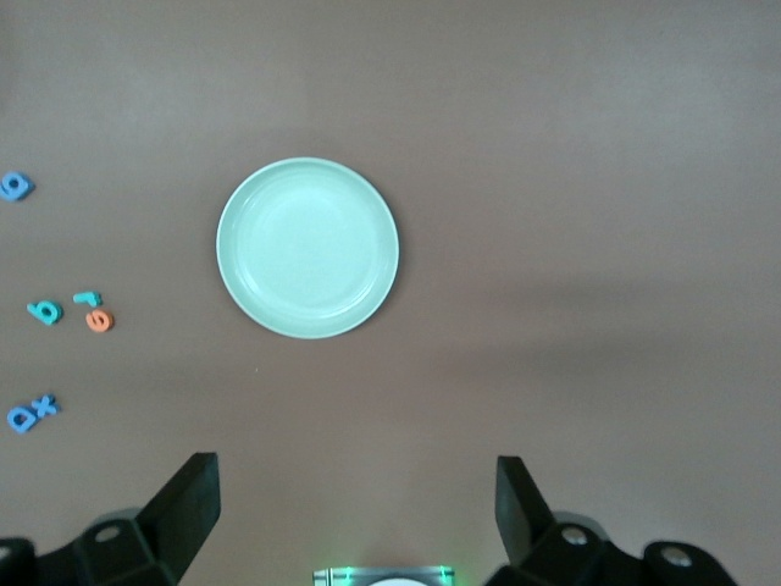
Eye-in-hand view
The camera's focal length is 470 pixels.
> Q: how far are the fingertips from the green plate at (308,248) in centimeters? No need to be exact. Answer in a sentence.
Measured at the fingertips, my distance to the green plate at (308,248) is 40 cm.
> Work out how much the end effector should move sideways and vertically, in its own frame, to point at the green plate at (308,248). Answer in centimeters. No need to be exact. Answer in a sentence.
It's 8 cm left and 7 cm up in the gripper's frame.
